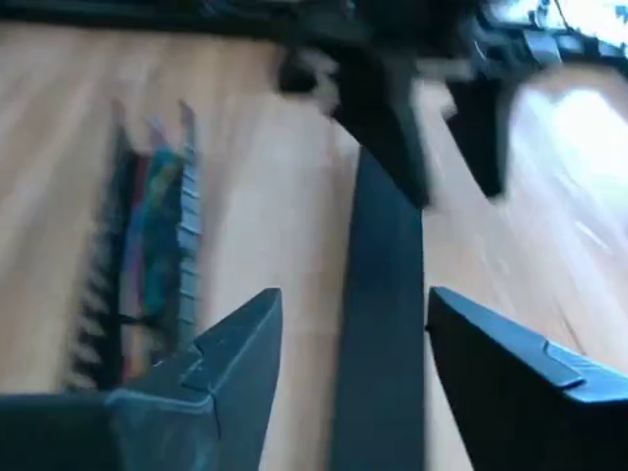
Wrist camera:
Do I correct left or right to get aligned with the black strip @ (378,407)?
right
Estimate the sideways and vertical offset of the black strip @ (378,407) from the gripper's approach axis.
right by 1.9 cm and down by 10.6 cm
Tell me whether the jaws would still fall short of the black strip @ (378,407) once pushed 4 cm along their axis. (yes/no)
yes
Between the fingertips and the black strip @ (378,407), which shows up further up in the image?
the fingertips
